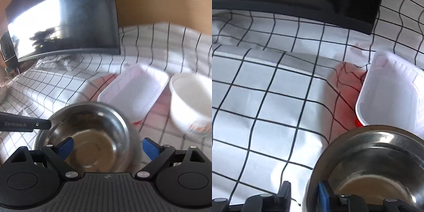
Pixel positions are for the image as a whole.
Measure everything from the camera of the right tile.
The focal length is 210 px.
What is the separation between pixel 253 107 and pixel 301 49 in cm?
18.6

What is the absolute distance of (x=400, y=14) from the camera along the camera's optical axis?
369 millimetres

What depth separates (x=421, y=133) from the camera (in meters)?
0.287

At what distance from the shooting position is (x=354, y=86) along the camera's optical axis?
0.336 metres

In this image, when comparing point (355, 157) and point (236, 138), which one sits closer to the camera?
point (355, 157)

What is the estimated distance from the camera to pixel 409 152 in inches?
7.54

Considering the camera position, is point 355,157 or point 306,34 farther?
point 306,34

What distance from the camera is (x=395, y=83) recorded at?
37.0cm

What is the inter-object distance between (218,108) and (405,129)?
274 millimetres

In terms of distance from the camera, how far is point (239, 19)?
38.9 cm

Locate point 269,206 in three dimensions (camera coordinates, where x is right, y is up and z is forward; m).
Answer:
(-0.023, -0.048, 0.091)

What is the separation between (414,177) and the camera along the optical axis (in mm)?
192

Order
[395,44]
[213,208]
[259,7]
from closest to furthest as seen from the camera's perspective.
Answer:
[213,208], [259,7], [395,44]

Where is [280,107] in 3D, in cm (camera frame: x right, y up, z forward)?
(-4.3, -0.1, 24.3)

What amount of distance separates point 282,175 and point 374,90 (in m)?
0.215

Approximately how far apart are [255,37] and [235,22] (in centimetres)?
6.3

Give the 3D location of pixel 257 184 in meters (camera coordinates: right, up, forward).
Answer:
(-0.067, -0.086, 0.214)

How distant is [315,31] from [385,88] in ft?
0.557

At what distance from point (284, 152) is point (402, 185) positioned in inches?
5.27

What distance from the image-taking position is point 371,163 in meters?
0.194

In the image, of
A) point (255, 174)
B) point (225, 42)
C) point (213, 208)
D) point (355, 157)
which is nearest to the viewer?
point (213, 208)

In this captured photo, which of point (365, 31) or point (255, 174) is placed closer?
point (255, 174)

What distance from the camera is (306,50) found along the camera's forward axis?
15.23 inches
